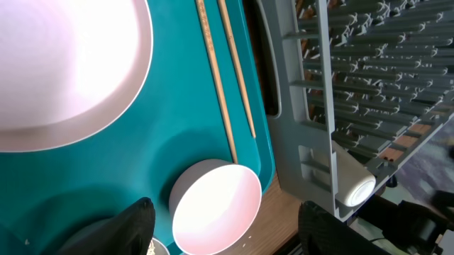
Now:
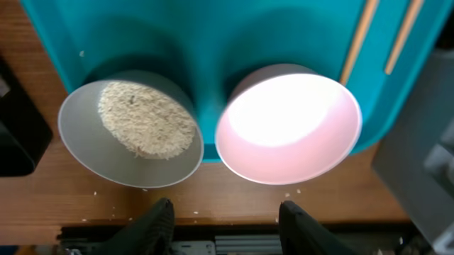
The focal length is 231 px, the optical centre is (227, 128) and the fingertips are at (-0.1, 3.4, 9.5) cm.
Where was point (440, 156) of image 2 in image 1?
[306, 168]
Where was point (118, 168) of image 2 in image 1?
out of view
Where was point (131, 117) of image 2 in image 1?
out of view
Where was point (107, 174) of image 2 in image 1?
out of view
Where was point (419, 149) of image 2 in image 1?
[296, 169]
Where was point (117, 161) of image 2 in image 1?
out of view
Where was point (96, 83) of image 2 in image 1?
out of view
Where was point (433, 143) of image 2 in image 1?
[299, 164]
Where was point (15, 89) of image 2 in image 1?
out of view
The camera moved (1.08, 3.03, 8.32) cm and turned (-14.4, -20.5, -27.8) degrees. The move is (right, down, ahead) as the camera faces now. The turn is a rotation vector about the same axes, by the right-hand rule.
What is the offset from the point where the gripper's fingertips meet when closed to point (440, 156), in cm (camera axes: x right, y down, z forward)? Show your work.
Match in image 1: (306, 168)
Lens distortion: small
Corrected for the turn = (306, 168) rotated by (14.4, 20.5, 27.8) degrees = (387, 172)
Disparity in x = 387 - 440 = -53 px
Pixels from centre = 387 - 227 = 160 px
Depth = (focal length × move right - pixels from centre × move ahead) / disparity = (231 × 1.08 - 160 × 8.32) / (-53) = (249.48 - 1331.2) / (-53) = -1081.72 / (-53) = 20.4 cm
Right of the camera ≈ 19.1 cm
Down from the camera ≈ 2.5 cm
Offset = (right, down, depth) - fingertips = (19.1, 2.5, 20.4) - (-0.1, 3.4, 9.5) = (19.2, -0.9, 10.9) cm
Between the fingers? no
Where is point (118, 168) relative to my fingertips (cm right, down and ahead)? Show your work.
Match in image 1: out of view, so can't triangulate
Estimated depth ≈ 22.7 cm
Right of the camera = (x - centre x) × depth / focal length = (118 - 227) × 22.7 / 231 = -10.7 cm
Down from the camera = (y - centre y) × depth / focal length = (168 - 128) × 22.7 / 231 = 3.9 cm
Offset = (right, down, depth) - fingertips = (-10.7, 3.9, 22.7) - (-0.1, 3.4, 9.5) = (-10.6, 0.5, 13.2) cm
Between the fingers? no
